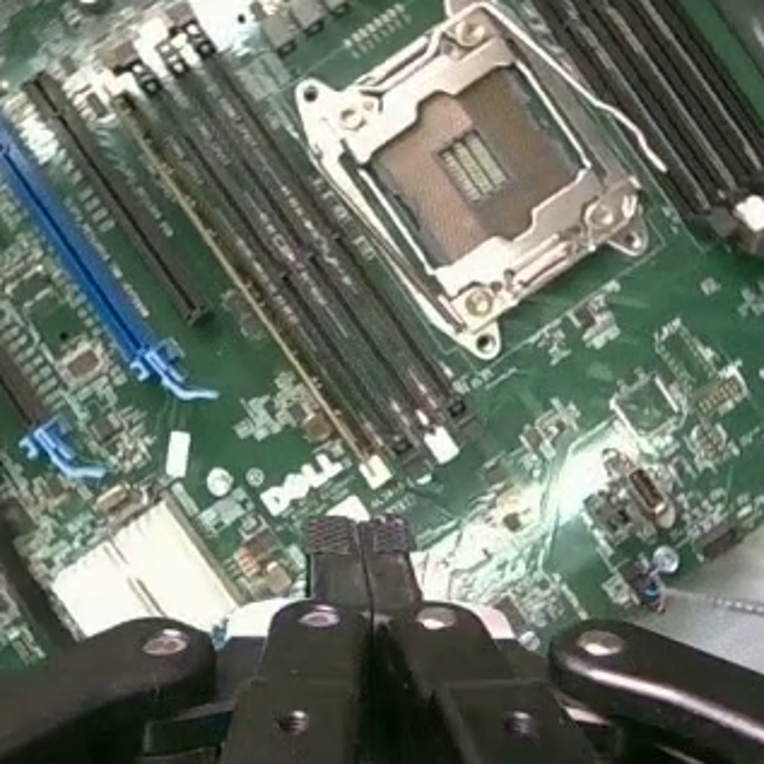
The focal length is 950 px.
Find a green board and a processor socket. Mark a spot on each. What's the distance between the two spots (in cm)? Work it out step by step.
Green board: pixel (649, 355), depth ~ 29.7 cm
Processor socket: pixel (478, 167), depth ~ 29.6 cm
Gap in the image plane ~ 8.0 cm
Depth gap = 29.7 - 29.6 = 0.1 cm
Distance = sqrt(gap in the image plane**2 + depth gap**2) = sqrt(8.0**2 + 0.1**2) = 8.0 cm
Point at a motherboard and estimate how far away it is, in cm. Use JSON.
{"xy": [333, 148], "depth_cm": 29.8}
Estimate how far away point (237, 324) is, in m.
0.299
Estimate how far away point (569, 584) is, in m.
0.296
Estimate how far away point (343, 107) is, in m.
0.293
